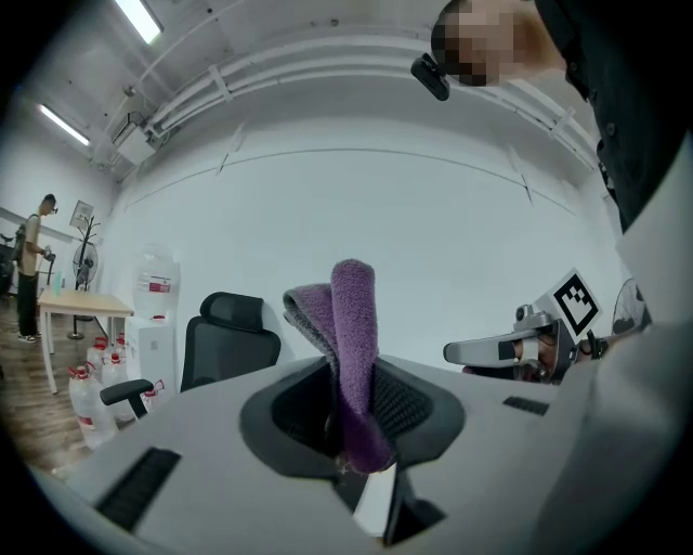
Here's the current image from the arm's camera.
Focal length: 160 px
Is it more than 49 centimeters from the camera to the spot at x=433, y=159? Yes.
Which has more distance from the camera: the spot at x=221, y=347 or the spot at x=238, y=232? spot at x=238, y=232
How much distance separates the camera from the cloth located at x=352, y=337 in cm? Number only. 9.2
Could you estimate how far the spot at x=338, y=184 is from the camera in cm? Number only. 86.2
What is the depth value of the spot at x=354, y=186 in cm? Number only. 85.2
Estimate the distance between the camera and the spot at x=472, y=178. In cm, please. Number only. 81.9
